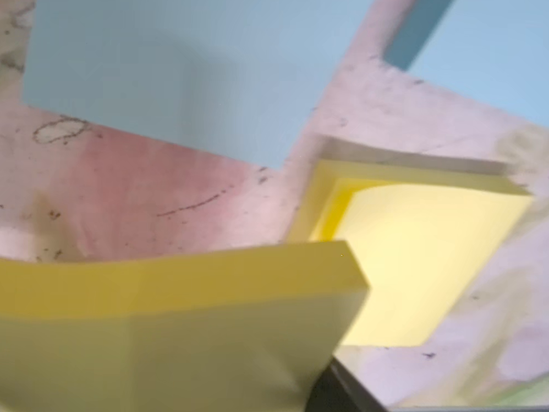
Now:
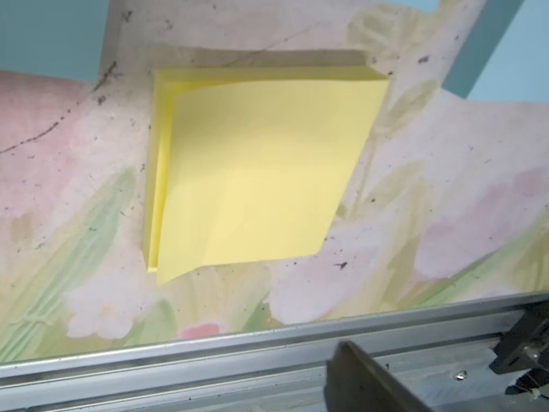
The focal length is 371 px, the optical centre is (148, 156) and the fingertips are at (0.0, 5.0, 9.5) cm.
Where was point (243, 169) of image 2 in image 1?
[380, 260]
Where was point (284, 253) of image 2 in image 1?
[391, 341]
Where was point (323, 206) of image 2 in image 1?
[439, 302]
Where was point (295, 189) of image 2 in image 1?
[420, 283]
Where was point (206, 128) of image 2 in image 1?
[365, 221]
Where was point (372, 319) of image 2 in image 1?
[442, 411]
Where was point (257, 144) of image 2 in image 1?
[400, 239]
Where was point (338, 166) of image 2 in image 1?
[464, 267]
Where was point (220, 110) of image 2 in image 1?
[381, 207]
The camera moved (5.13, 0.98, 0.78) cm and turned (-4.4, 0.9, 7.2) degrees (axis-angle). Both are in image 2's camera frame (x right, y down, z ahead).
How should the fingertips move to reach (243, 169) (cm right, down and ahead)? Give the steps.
In image 1: (380, 260)
Lens distortion: small
Without the rotation = (380, 260) rotated by (4.4, -0.9, -7.2) degrees = (378, 201)
Shift in x = 378 - 243 = 135 px
Pixels from centre = 378 - 148 = 230 px
Depth = (focal length · move right - pixels from centre · move ahead) / shift = (371 · 5.13 - 230 · 0.78) / 135 = (1903.23 - 179.4) / 135 = 1723.83 / 135 = 12.8 cm
Right of the camera = (x - centre x) · depth / focal length = (243 - 148) · 12.8 / 371 = 3.3 cm
Down from the camera = (y - centre y) · depth / focal length = (169 - 156) · 12.8 / 371 = 0.4 cm
Offset = (right, down, depth) - fingertips = (3.3, 0.4, 12.8) - (0.0, 5.0, 9.5) = (3.3, -4.6, 3.3) cm
Between the fingers? no
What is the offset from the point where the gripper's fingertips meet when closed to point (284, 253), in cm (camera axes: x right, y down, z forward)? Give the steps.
In image 1: (391, 341)
Lens distortion: small
Without the rotation = (391, 341) rotated by (4.4, -0.9, -7.2) degrees = (394, 275)
Shift in x = 394 - 284 = 110 px
Pixels from centre = 394 - 148 = 246 px
Depth = (focal length · move right - pixels from centre · move ahead) / shift = (371 · 5.13 - 246 · 0.78) / 110 = (1903.23 - 191.88) / 110 = 1711.35 / 110 = 15.6 cm
Right of the camera ≈ 5.7 cm
Down from the camera ≈ 3.8 cm
Offset = (right, down, depth) - fingertips = (5.7, 3.8, 15.6) - (0.0, 5.0, 9.5) = (5.7, -1.2, 6.1) cm
Between the fingers? no
